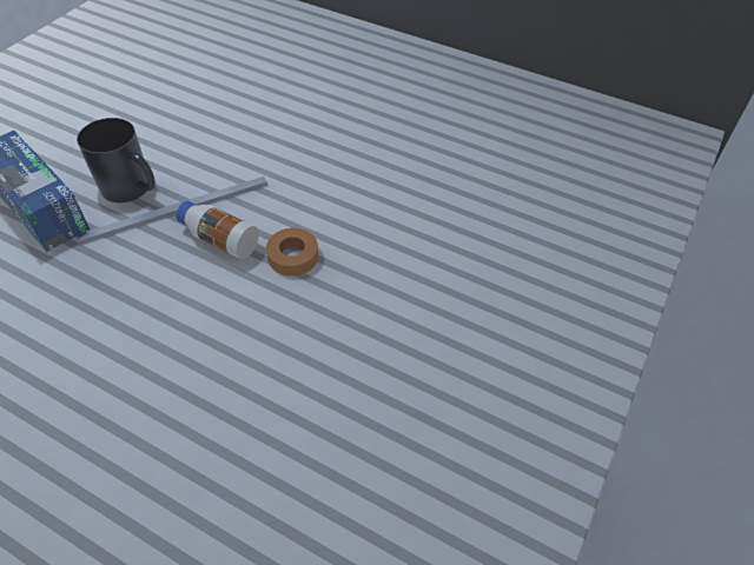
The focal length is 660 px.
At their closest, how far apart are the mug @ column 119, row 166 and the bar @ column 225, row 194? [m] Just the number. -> 0.026
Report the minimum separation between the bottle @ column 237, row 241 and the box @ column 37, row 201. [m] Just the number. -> 0.116
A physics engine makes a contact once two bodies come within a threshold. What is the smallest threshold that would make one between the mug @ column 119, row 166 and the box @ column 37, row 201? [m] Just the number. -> 0.039
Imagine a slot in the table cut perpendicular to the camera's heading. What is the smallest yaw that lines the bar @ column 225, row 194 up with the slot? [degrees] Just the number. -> 27
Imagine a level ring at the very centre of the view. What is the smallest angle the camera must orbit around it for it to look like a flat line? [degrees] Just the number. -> 51
